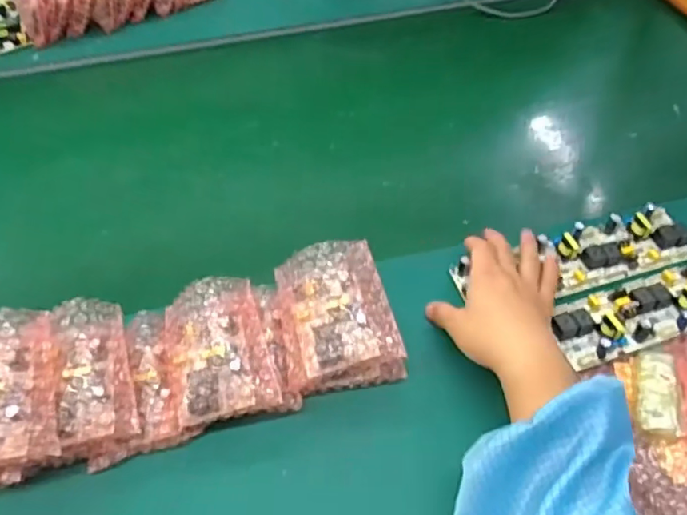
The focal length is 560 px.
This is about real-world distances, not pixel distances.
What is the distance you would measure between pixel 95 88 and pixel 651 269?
78.0cm

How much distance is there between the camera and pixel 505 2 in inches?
35.95

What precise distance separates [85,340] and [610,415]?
38.8 cm

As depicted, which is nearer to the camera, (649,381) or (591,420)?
(591,420)

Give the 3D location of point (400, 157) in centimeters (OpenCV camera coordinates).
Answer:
(7.1, -12.5, 69.2)

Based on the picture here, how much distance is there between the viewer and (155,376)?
0.458 m

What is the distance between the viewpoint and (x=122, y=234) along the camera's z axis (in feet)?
2.089

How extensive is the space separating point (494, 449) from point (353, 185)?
0.381 m

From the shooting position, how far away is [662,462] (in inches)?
16.15

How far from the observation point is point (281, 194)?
2.202 feet

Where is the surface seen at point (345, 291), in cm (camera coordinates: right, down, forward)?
(0.2, 2.8, 46.2)

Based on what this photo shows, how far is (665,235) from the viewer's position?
0.539 meters

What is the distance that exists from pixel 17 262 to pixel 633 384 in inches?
24.04

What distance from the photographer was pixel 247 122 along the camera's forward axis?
76.9 centimetres

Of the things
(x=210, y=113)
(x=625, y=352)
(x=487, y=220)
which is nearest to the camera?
(x=625, y=352)

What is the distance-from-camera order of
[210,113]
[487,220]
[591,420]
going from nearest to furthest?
1. [591,420]
2. [487,220]
3. [210,113]

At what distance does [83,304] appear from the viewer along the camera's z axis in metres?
0.458

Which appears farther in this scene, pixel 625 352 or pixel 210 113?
pixel 210 113

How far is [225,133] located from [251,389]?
431 mm

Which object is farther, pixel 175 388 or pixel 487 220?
pixel 487 220

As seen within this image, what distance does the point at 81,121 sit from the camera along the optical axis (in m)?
0.781

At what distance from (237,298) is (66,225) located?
0.930ft

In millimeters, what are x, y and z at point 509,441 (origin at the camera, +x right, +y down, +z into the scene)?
(105, 117, 348)
